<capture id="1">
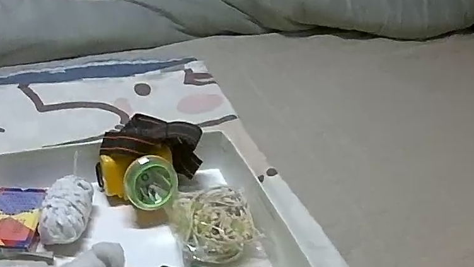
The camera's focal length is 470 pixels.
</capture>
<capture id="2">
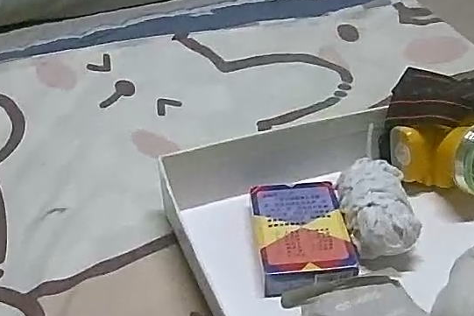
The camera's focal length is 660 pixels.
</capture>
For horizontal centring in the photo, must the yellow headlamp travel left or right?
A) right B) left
B
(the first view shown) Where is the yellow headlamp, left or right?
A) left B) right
A
